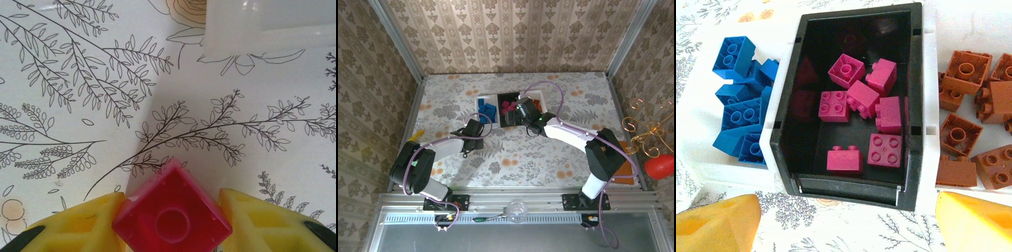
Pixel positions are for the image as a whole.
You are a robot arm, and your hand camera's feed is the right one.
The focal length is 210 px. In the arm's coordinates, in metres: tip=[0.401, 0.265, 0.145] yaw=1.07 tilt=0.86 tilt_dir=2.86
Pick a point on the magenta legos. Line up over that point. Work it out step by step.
Magenta legos: pixel (860, 100)
Going straight down, the gripper lands at: (874, 207)
Error right in the image ~ -0.007 m
Error up in the image ~ 0.104 m
Image right, in the arm's axes = (cos(yaw), sin(yaw)) = (cos(1.07), sin(1.07)) = (0.480, 0.877)
Image up, in the arm's axes = (-sin(yaw), cos(yaw)) = (-0.877, 0.480)
Move = error right * image right + error up * image up = -0.007 * (0.480, 0.877) + 0.104 * (-0.877, 0.480) = (-0.095, 0.044) m
Target = tip + move = (0.401, 0.265) + (-0.095, 0.044) = (0.306, 0.309) m
Distance to move = sqrt((-0.095)**2 + 0.044**2) = 0.105 m
Lined up before the move (within 0.02 m)? 0.105 >= 0.02, so no
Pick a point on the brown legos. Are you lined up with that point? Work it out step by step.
Brown legos: pixel (962, 131)
Going straight down, the gripper lands at: (874, 207)
Error right in the image ~ 0.086 m
Error up in the image ~ 0.063 m
Image right, in the arm's axes = (cos(yaw), sin(yaw)) = (cos(1.07), sin(1.07)) = (0.480, 0.877)
Image up, in the arm's axes = (-sin(yaw), cos(yaw)) = (-0.877, 0.480)
Move = error right * image right + error up * image up = 0.086 * (0.480, 0.877) + 0.063 * (-0.877, 0.480) = (-0.014, 0.106) m
Target = tip + move = (0.401, 0.265) + (-0.014, 0.106) = (0.387, 0.371) m
Distance to move = sqrt((-0.014)**2 + 0.106**2) = 0.107 m
Lined up (within 0.02 m)? 0.107 >= 0.02, so no
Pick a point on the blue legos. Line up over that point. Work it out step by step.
Blue legos: pixel (739, 115)
Going straight down, the gripper lands at: (874, 207)
Error right in the image ~ -0.139 m
Error up in the image ~ 0.096 m
Image right, in the arm's axes = (cos(yaw), sin(yaw)) = (cos(1.07), sin(1.07)) = (0.480, 0.877)
Image up, in the arm's axes = (-sin(yaw), cos(yaw)) = (-0.877, 0.480)
Move = error right * image right + error up * image up = -0.139 * (0.480, 0.877) + 0.096 * (-0.877, 0.480) = (-0.151, -0.076) m
Target = tip + move = (0.401, 0.265) + (-0.151, -0.076) = (0.250, 0.189) m
Distance to move = sqrt((-0.151)**2 + (-0.076)**2) = 0.169 m
Lined up before the move (within 0.02 m)? 0.169 >= 0.02, so no
